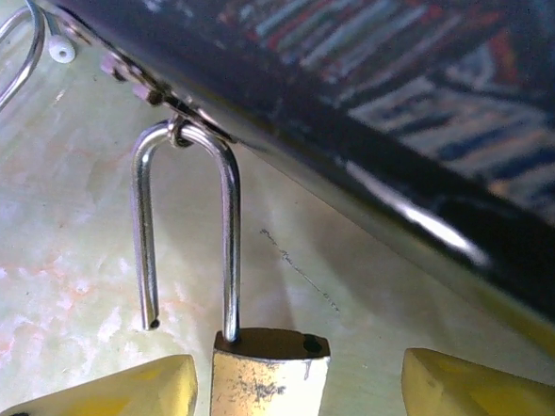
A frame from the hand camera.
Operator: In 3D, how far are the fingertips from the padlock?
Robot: around 0.8 centimetres
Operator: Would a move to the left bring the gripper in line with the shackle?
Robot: yes
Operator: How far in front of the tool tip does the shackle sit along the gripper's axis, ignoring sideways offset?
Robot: around 0.8 centimetres
